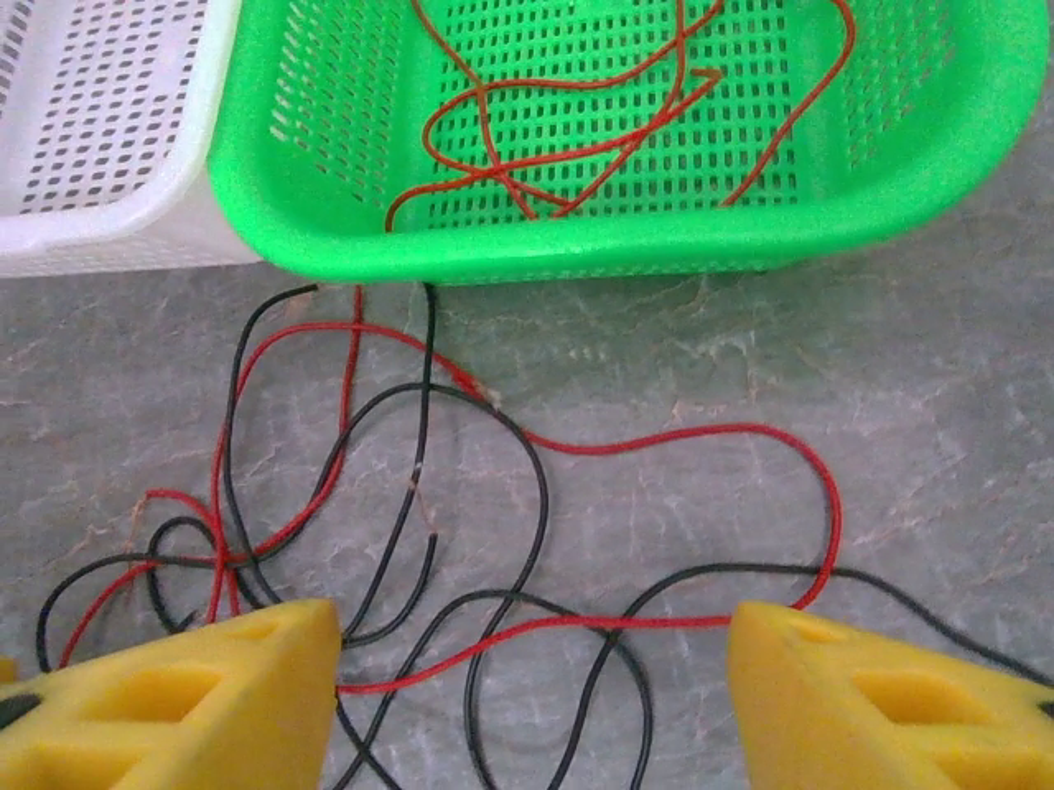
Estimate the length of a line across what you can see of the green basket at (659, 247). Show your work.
Actual span ≈ 24.8 cm
Edge pixels: (213, 142), (1013, 142)
Span in pixels = 1013 - 213 = 800 px
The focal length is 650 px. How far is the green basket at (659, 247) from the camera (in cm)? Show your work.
Depth = focal length × actual span / span in pixels = 650 × 24.8 / 800 = 20.1 cm
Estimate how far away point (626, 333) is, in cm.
27.9
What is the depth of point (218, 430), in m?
0.31
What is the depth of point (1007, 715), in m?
0.06
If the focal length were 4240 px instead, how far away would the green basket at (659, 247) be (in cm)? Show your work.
Depth = focal length × actual span / span in pixels = 4240 × 24.8 / 800 = 131.4 cm
